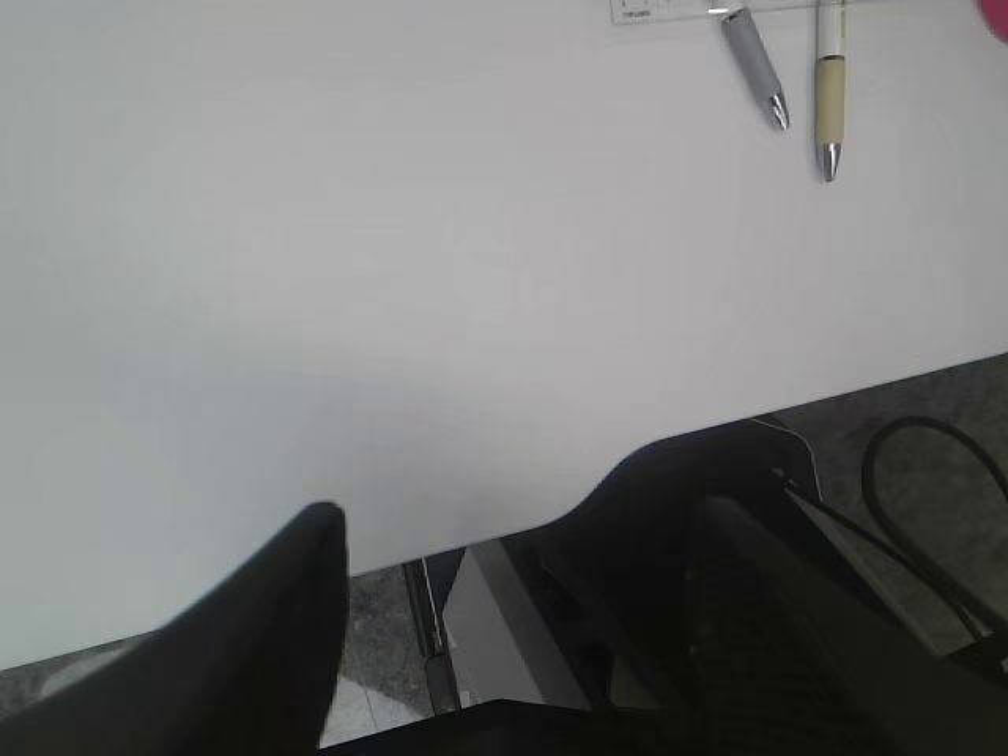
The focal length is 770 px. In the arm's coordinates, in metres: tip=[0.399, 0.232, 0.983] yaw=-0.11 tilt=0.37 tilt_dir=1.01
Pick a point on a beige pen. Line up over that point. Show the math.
Beige pen: at (830, 66)
Where the gripper would land: (428, 409)
Offset right in the picture ≈ 0.179 m
Offset up in the picture ≈ 0.154 m
Picture right, in the arm's axes = (cos(yaw), sin(yaw)) = (cos(-0.11), sin(-0.11)) = (0.994, -0.110)
Picture up, in the arm's axes = (-sin(yaw), cos(yaw)) = (0.110, 0.994)
Move = offset right × picture right + offset up × picture up = 0.179 × (0.994, -0.110) + 0.154 × (0.110, 0.994) = (0.195, 0.133) m
Goal = tip + move = (0.399, 0.232) + (0.195, 0.133) = (0.594, 0.365) m
Distance to move = √(0.195² + 0.133²) = 0.236 m
Lined up before moving (within 0.02 m)? 0.236 ≥ 0.02, so no
